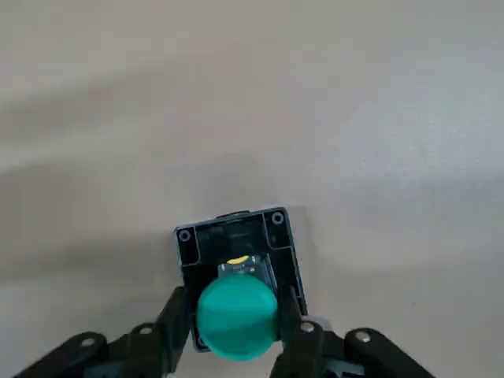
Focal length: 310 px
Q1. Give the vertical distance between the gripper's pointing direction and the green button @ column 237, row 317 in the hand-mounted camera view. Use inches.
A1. 0.1 in down

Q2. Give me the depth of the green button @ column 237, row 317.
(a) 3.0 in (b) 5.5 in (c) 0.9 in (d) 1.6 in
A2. b

